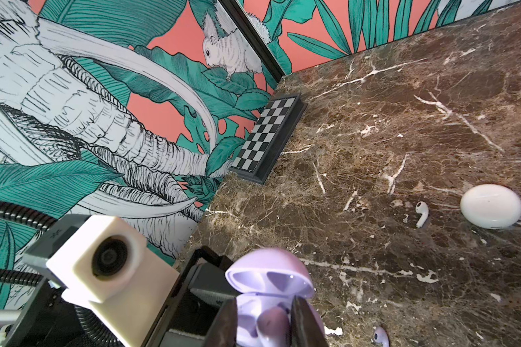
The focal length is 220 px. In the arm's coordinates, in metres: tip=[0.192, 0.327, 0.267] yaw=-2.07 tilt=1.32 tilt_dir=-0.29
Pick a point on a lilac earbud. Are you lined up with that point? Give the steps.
Lilac earbud: pixel (272, 323)
Going straight down, the gripper lands at: (268, 313)
Offset right in the picture ≈ 0.002 m
Offset up in the picture ≈ -0.004 m
Picture right, in the arm's axes = (cos(yaw), sin(yaw)) = (cos(-2.07), sin(-2.07)) = (-0.479, -0.878)
Picture up, in the arm's axes = (-sin(yaw), cos(yaw)) = (0.878, -0.479)
Move = offset right × picture right + offset up × picture up = 0.002 × (-0.479, -0.878) + (-0.004) × (0.878, -0.479) = (-0.004, 0.000) m
Goal = tip + move = (0.192, 0.327) + (-0.004, 0.000) = (0.188, 0.327) m
Distance to move = √((-0.004)² + 0.000²) = 0.004 m
Lined up (within 0.02 m)? 0.004 < 0.02, so yes
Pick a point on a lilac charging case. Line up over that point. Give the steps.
Lilac charging case: pixel (268, 274)
Going straight down, the gripper lands at: (268, 313)
Offset right in the picture ≈ 0.002 m
Offset up in the picture ≈ 0.015 m
Picture right, in the arm's axes = (cos(yaw), sin(yaw)) = (cos(-2.07), sin(-2.07)) = (-0.479, -0.878)
Picture up, in the arm's axes = (-sin(yaw), cos(yaw)) = (0.878, -0.479)
Move = offset right × picture right + offset up × picture up = 0.002 × (-0.479, -0.878) + 0.015 × (0.878, -0.479) = (0.012, -0.009) m
Goal = tip + move = (0.192, 0.327) + (0.012, -0.009) = (0.204, 0.318) m
Distance to move = √(0.012² + (-0.009)²) = 0.015 m
Already lined up (within 0.02 m)? 0.015 < 0.02, so yes
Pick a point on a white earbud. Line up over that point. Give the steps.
White earbud: pixel (421, 208)
Going straight down, the gripper lands at: (268, 313)
Offset right in the picture ≈ 0.087 m
Offset up in the picture ≈ 0.157 m
Picture right, in the arm's axes = (cos(yaw), sin(yaw)) = (cos(-2.07), sin(-2.07)) = (-0.479, -0.878)
Picture up, in the arm's axes = (-sin(yaw), cos(yaw)) = (0.878, -0.479)
Move = offset right × picture right + offset up × picture up = 0.087 × (-0.479, -0.878) + 0.157 × (0.878, -0.479) = (0.096, -0.152) m
Goal = tip + move = (0.192, 0.327) + (0.096, -0.152) = (0.288, 0.175) m
Distance to move = √(0.096² + (-0.152)²) = 0.180 m
Already lined up (within 0.02 m)? 0.180 ≥ 0.02, so no
